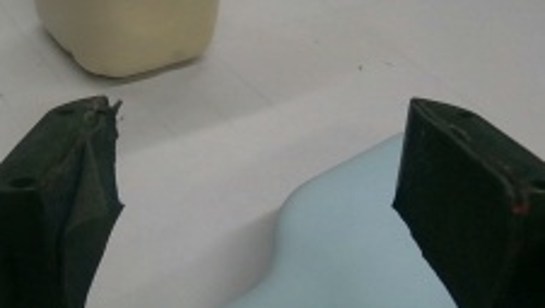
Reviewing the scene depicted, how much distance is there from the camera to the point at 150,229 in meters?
0.208

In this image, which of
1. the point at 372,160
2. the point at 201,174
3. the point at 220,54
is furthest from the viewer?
the point at 220,54

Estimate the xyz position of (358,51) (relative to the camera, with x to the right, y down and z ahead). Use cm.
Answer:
(5.5, -6.7, 35.1)

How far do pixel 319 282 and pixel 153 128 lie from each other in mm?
124

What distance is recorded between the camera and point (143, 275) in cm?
19.2

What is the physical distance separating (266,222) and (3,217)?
158mm

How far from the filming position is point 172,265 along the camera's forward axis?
0.198 m

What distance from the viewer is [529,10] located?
47.0cm

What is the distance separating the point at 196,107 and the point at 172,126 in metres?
0.021

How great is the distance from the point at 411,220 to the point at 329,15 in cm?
29.3

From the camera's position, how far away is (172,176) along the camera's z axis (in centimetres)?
23.2

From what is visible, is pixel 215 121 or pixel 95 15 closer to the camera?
pixel 95 15

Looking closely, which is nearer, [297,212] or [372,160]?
[297,212]

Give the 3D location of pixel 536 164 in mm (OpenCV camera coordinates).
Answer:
(42, 2, 87)

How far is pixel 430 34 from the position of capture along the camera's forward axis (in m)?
0.392

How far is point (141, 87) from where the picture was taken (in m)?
0.272

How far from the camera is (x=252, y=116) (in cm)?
27.5

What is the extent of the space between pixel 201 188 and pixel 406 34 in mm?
222

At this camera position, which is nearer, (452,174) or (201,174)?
(452,174)

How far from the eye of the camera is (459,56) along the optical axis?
0.379 metres

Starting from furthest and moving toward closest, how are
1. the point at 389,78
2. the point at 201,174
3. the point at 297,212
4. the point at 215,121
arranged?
the point at 389,78
the point at 215,121
the point at 201,174
the point at 297,212

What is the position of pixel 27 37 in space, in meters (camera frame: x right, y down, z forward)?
(-0.136, -0.065, 0.282)

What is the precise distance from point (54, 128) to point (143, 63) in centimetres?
18.0
